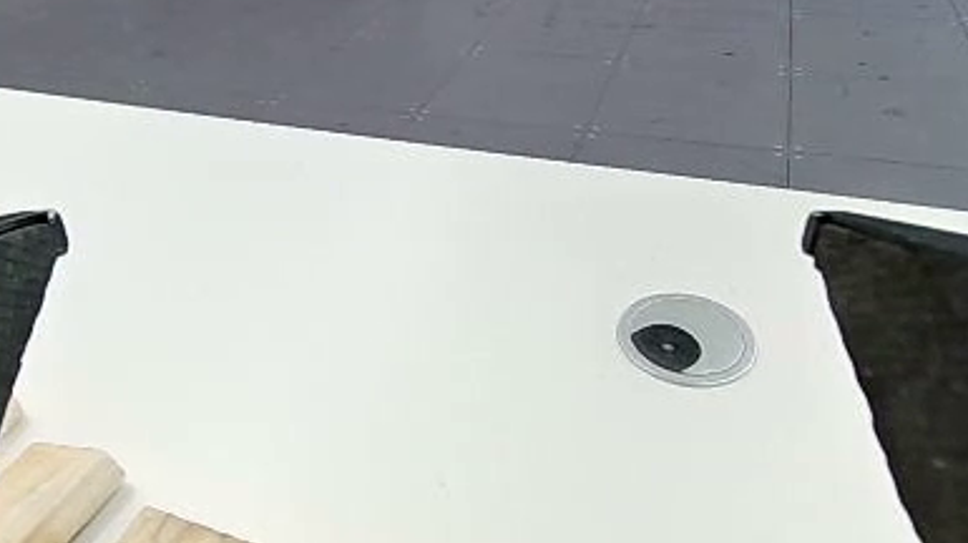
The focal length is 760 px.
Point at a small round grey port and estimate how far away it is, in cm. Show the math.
Location: (685, 340)
Edges: (619, 340), (753, 340)
Apparent size = 753 - 619 = 134 px
Physical size ≈ 5.6 cm
Distance = focal length * physical size / apparent size = 760 * 5.6 / 134 = 31.8 cm
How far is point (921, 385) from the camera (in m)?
0.07
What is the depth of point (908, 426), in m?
0.07
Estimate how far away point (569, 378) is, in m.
0.32
